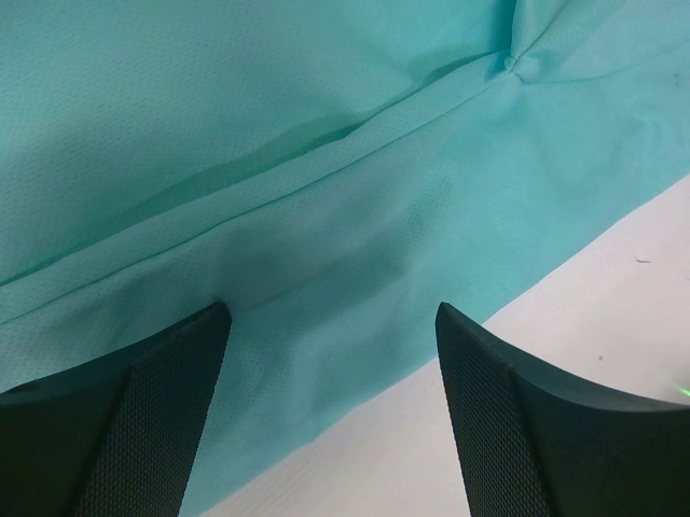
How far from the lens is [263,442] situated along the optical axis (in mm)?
165

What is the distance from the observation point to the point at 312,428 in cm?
17.3

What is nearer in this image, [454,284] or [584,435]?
[584,435]

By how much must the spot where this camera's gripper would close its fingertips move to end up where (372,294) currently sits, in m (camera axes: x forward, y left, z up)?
(0.013, -0.017, 0.004)

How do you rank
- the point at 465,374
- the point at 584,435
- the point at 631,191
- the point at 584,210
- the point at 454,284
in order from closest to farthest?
the point at 584,435
the point at 465,374
the point at 454,284
the point at 584,210
the point at 631,191

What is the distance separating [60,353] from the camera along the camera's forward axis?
122mm

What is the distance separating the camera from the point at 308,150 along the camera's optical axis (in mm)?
138

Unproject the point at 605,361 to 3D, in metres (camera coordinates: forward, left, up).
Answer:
(0.292, -0.181, -0.069)

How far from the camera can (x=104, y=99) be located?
0.361 ft

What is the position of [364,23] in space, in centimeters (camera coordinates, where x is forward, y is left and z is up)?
(13.7, -0.6, 7.8)

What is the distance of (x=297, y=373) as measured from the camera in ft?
0.52

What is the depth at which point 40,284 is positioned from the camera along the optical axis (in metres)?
0.12

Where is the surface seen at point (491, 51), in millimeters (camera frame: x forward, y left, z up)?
(164, -57, 83)

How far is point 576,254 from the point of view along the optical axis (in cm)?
24.0

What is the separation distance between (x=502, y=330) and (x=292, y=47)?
0.17 meters

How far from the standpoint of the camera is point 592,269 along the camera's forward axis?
0.25 metres

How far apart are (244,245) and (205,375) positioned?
4.2 centimetres

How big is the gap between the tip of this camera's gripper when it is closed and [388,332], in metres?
0.03

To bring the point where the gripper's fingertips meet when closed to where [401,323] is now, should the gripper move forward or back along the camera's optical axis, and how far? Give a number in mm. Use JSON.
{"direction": "forward", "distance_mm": 24}

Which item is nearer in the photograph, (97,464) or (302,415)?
(97,464)

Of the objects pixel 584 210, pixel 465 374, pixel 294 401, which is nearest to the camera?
pixel 465 374

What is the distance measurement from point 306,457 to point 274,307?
0.262 ft

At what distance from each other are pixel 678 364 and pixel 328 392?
34.4 centimetres

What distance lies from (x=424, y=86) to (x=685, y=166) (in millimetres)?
220

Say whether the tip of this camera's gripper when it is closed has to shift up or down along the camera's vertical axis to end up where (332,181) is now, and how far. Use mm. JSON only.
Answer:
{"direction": "up", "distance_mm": 44}

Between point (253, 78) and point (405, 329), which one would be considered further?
point (405, 329)

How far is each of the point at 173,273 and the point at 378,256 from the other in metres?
0.07
